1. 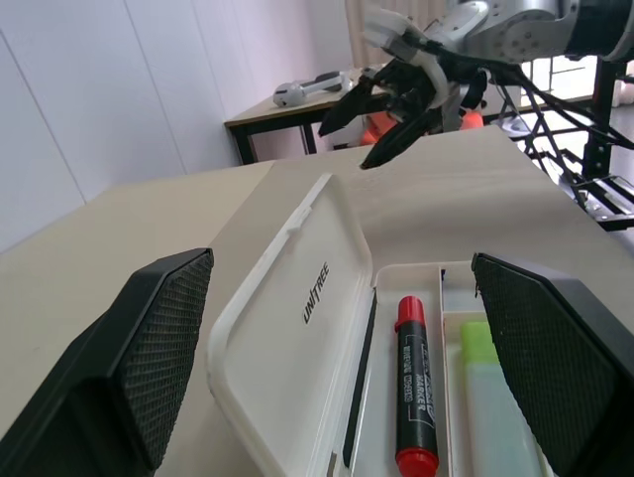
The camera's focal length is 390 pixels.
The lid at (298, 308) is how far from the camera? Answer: 20.1 cm.
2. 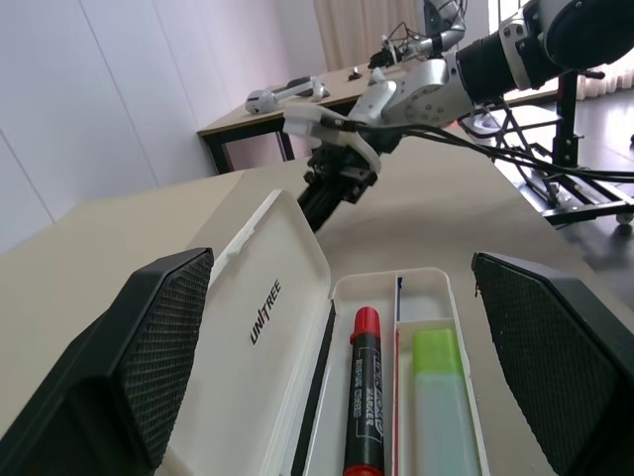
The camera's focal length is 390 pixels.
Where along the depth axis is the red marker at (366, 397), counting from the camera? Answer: 20.5 cm.
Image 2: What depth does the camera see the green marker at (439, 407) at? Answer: 19.7 cm.
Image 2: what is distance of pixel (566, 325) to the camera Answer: 6.5 cm.
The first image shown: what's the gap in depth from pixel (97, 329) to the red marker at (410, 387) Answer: 13.9 cm.
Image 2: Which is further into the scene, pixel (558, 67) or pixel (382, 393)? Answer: Pixel (558, 67).
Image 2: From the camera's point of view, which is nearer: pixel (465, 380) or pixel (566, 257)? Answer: Pixel (465, 380).
